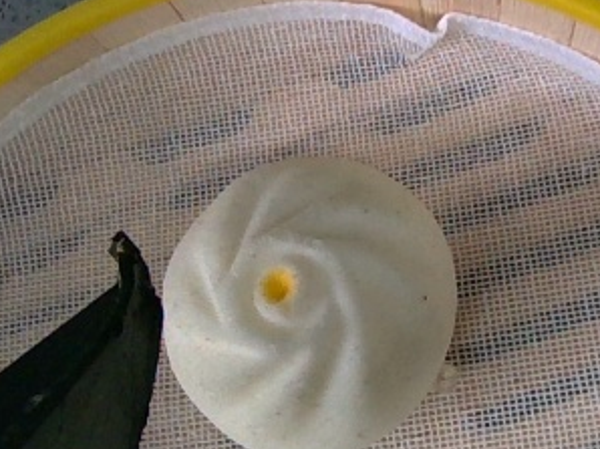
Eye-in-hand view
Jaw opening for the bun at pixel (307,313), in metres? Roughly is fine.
I'd put it at 0.06 m.
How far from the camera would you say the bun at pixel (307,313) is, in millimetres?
That's 140 mm.
